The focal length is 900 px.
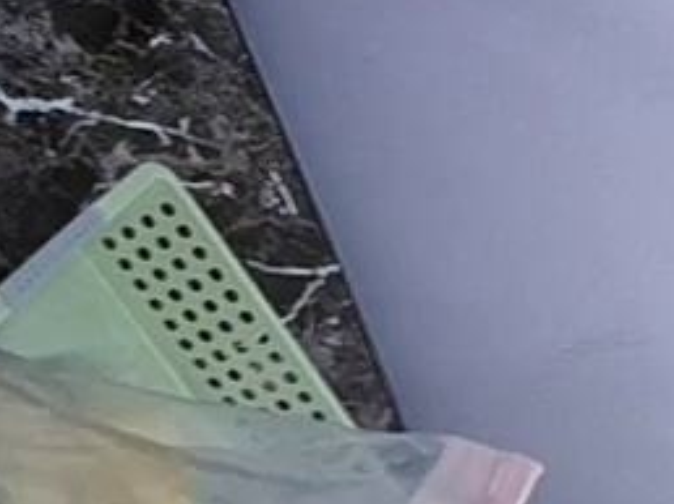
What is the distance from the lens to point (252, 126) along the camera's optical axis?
70.6 cm

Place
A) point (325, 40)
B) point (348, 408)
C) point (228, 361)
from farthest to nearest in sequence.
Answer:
1. point (325, 40)
2. point (348, 408)
3. point (228, 361)

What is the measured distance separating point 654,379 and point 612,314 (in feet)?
0.21

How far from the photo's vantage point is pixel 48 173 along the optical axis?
1.660 feet

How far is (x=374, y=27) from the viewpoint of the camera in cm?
76.8

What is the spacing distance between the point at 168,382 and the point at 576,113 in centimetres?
39.0

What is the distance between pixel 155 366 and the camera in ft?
1.71

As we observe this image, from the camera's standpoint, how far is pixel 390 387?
0.81 metres

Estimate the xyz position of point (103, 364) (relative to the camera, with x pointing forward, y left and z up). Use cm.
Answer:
(48.6, 12.9, -6.3)

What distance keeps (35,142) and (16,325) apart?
0.12m

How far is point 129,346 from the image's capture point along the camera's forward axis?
508mm

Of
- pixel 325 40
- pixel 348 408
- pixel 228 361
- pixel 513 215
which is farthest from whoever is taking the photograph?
pixel 325 40

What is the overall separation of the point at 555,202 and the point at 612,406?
0.17 metres

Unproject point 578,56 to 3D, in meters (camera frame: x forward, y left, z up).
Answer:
(0.692, -0.196, 0.153)

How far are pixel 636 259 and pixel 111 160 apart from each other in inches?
16.21

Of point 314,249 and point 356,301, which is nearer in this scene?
point 314,249

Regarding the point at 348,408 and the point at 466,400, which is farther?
the point at 466,400

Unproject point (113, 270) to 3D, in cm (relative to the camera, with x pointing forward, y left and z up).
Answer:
(50.4, 12.8, -1.1)

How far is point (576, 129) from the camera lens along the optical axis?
702 millimetres

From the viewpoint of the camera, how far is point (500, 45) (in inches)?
28.38

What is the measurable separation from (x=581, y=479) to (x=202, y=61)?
0.47 m

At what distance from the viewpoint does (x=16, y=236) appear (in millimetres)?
470

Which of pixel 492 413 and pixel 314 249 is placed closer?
pixel 314 249
